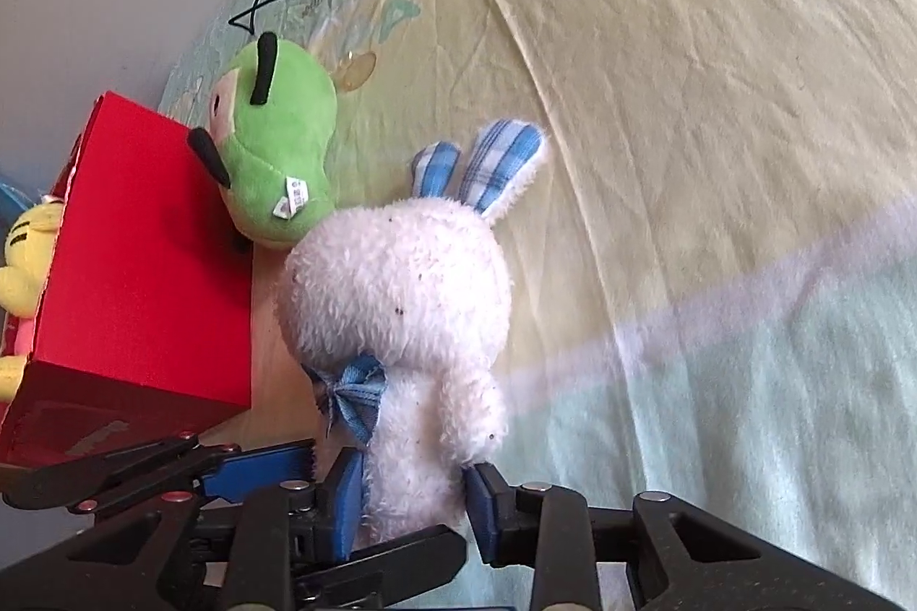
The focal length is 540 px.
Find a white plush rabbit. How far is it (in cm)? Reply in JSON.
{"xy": [394, 302], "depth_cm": 13.3}
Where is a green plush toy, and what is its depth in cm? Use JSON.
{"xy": [269, 130], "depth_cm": 25.4}
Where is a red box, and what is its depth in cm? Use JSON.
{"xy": [141, 335], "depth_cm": 25.7}
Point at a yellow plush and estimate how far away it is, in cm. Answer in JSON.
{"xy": [16, 283], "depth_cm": 28.2}
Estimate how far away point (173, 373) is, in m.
0.27
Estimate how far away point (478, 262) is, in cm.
13.9
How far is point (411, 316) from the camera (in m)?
0.13
